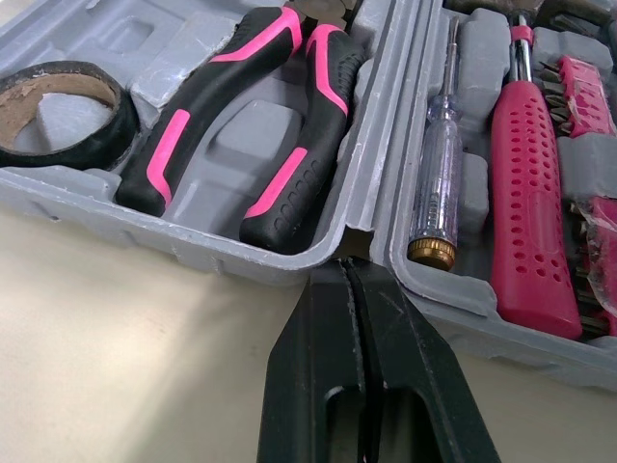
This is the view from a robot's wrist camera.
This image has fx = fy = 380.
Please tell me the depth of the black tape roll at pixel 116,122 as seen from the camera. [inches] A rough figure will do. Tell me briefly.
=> Approximately 4 inches.
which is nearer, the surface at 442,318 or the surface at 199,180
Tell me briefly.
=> Should be the surface at 442,318.
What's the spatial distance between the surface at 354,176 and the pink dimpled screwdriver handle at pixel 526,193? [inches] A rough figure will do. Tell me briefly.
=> About 2 inches.
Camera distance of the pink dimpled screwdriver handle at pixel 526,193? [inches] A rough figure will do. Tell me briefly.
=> 4 inches or so.
